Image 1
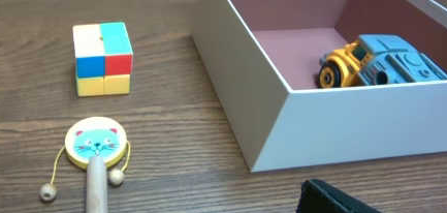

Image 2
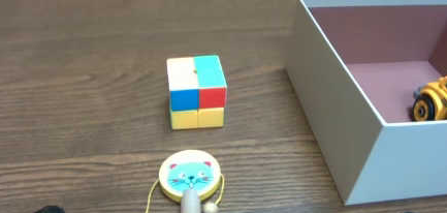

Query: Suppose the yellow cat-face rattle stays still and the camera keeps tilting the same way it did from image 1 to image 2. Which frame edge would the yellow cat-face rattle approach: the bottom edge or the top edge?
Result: the bottom edge
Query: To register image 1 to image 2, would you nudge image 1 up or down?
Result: down
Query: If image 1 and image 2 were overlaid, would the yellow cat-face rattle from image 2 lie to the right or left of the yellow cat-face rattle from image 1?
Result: right
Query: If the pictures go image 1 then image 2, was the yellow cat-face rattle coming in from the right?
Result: no
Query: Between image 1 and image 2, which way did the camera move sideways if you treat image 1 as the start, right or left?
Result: left
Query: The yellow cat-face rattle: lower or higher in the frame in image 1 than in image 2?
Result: higher
